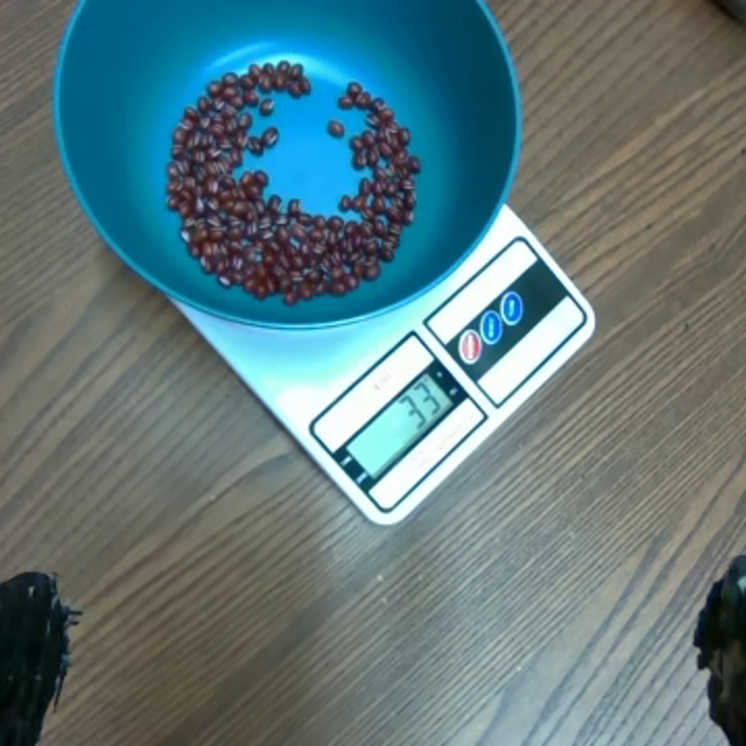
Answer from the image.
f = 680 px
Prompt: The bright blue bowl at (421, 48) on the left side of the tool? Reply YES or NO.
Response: NO

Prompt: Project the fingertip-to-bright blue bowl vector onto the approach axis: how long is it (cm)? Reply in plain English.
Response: Projected onto the approach axis, the distance from the fingertips to the bright blue bowl comes to 25.3 cm.

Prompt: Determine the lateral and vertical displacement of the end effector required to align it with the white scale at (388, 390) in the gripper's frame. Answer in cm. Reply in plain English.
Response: The in-plane displacement from the gripper axis to the white scale at (388, 390) amounts to 0.2 cm to the left and 7.3 cm down.

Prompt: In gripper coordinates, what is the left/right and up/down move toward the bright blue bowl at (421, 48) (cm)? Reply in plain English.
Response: The in-plane displacement from the gripper axis to the bright blue bowl at (421, 48) amounts to 1.2 cm to the right and 7.1 cm up.

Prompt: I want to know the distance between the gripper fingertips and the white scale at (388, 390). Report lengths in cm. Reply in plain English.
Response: Straight-line range from the fingertips to the white scale: 22.0 cm.

